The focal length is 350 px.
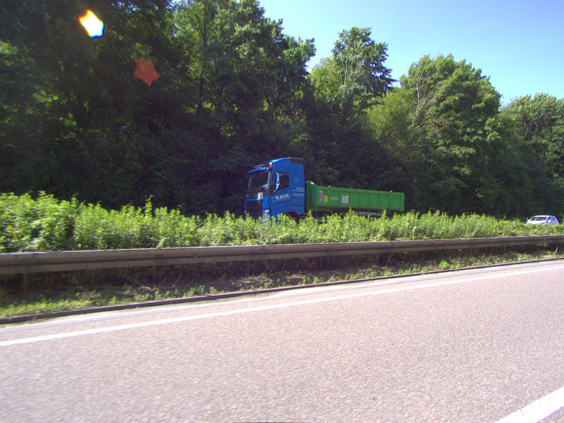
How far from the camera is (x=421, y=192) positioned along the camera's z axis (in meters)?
37.4

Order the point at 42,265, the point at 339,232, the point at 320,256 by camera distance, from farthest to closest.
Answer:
the point at 339,232
the point at 320,256
the point at 42,265

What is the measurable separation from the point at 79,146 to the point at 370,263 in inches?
788

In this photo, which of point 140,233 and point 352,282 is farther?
point 352,282

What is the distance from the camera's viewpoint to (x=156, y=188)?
74.3 ft

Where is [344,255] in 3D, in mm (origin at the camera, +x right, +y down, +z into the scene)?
(1625, 1102, 9102)

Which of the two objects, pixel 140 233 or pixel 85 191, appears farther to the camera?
pixel 85 191

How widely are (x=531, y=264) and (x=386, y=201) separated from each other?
31.8 ft

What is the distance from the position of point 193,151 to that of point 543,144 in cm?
5876

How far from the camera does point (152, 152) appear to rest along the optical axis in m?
22.3

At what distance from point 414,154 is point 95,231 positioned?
3416cm

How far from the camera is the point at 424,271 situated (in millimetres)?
9329

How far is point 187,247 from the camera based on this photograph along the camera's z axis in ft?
21.1

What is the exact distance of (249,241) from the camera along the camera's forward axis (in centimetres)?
753

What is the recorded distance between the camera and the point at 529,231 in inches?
586

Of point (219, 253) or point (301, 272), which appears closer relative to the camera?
point (219, 253)

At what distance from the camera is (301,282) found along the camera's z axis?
7348 millimetres

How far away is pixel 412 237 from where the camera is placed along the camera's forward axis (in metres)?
10.3

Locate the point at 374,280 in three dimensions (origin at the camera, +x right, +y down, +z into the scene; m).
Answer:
(2.12, 1.53, 8.04)

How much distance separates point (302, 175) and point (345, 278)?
947 cm

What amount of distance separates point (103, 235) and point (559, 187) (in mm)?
65244

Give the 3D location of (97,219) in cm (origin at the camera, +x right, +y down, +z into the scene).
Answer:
(-349, 15, 645)

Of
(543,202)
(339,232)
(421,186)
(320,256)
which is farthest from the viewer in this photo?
(543,202)
